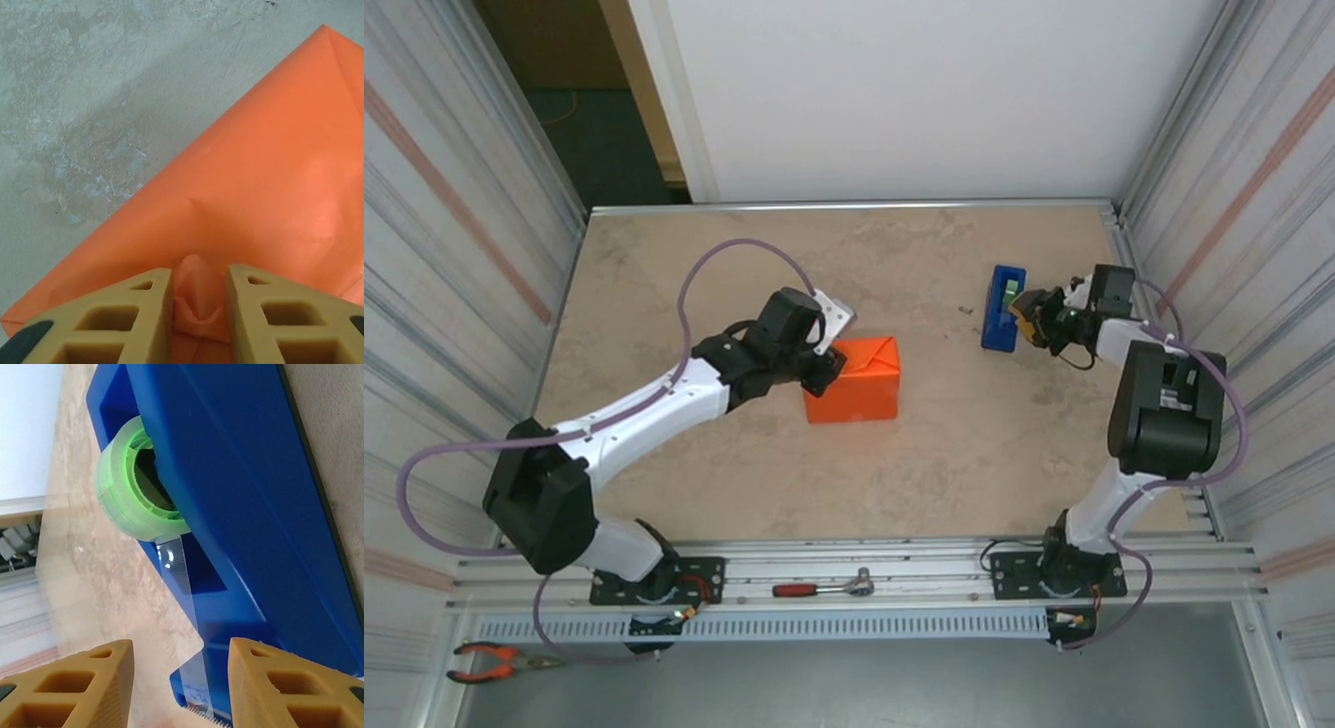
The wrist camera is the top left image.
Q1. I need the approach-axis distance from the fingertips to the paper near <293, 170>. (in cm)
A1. 1.7 cm.

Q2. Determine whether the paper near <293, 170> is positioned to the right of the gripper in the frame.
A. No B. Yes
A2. B

